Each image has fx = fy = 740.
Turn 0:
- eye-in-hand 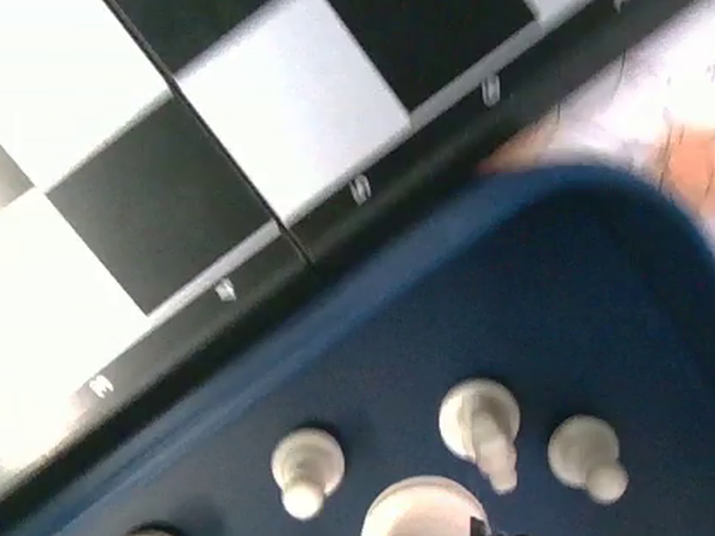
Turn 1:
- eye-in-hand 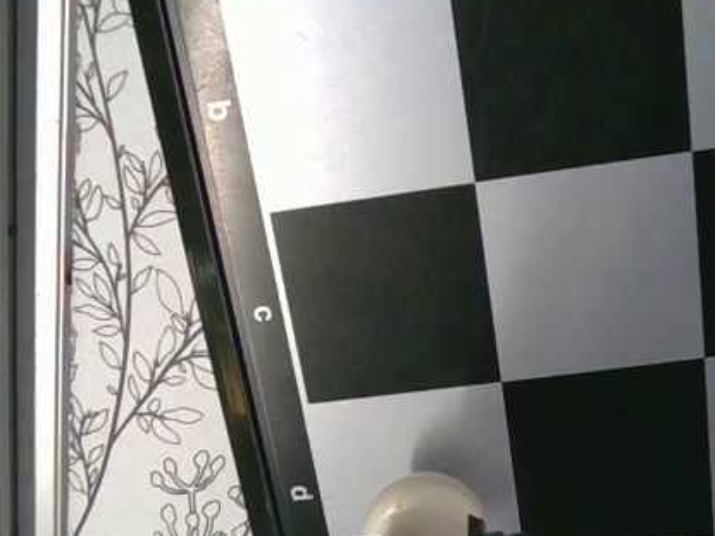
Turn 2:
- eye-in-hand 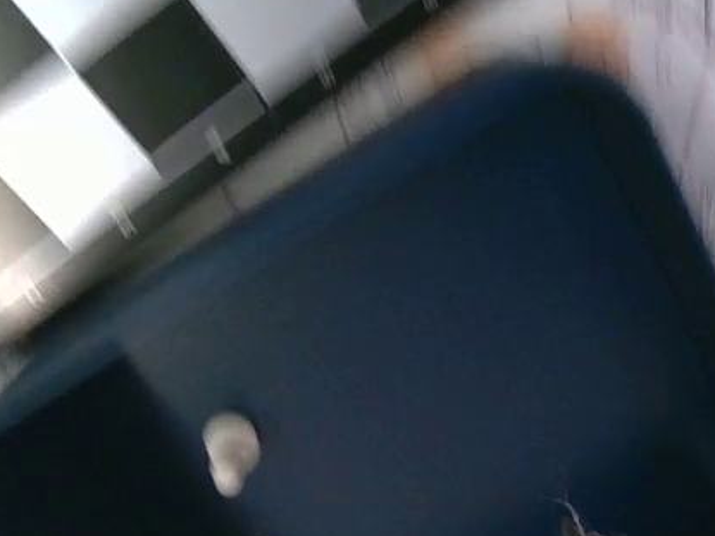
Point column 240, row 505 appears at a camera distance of 24.2 cm.
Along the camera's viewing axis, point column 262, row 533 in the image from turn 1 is 12.8 cm out.
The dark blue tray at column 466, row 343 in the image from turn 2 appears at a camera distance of 22.9 cm.
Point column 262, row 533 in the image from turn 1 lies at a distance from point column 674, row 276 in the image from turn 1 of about 8.1 cm.
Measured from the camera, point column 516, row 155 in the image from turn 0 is 16.0 cm away.
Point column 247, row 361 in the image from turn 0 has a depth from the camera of 13.8 cm.
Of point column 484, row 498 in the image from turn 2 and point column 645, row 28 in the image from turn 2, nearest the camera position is point column 645, row 28 in the image from turn 2.
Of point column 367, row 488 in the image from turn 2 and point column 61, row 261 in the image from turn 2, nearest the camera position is point column 61, row 261 in the image from turn 2.
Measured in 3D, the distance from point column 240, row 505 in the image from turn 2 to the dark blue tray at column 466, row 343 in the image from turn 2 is 9.2 cm.
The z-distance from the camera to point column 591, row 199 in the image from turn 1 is 10.7 cm.
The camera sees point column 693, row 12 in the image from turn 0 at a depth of 15.8 cm.
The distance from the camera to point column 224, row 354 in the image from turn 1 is 12.2 cm.
